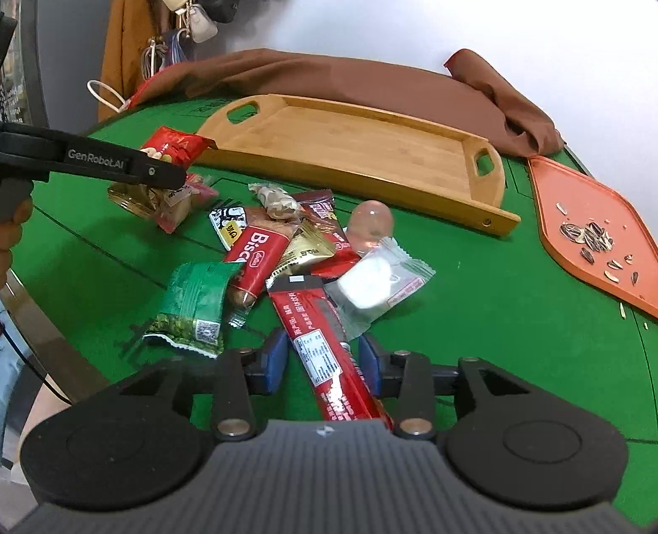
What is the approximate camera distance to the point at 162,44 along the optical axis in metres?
0.73

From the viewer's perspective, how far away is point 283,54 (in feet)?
1.71

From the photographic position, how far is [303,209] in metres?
0.24

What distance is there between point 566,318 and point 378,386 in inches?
8.16

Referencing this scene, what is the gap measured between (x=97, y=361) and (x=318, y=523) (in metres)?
0.18

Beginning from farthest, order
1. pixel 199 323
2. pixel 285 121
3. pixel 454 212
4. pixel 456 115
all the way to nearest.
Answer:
pixel 456 115 → pixel 285 121 → pixel 454 212 → pixel 199 323

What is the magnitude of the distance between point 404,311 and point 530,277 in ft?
0.44

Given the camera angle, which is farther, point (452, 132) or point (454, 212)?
point (452, 132)

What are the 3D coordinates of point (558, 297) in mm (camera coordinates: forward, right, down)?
(217, 199, 28)

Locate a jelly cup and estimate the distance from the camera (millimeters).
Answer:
(370,226), 220 millimeters

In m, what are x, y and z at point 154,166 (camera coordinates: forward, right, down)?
(0.148, -0.097, -0.056)

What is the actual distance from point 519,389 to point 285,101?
534 millimetres

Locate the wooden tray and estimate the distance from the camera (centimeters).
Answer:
(355, 151), 35.1 centimeters

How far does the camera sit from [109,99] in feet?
2.57

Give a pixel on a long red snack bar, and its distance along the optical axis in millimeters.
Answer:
(326, 351), 133 millimeters

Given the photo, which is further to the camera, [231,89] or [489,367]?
[231,89]

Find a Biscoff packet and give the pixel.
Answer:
(257, 264)

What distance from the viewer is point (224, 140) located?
1.151 feet

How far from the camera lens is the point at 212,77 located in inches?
20.24

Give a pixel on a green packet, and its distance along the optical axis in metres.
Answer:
(194,305), 0.157 metres

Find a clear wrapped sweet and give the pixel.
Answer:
(372, 284)

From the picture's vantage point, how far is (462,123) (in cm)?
45.1

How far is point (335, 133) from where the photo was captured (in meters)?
0.39
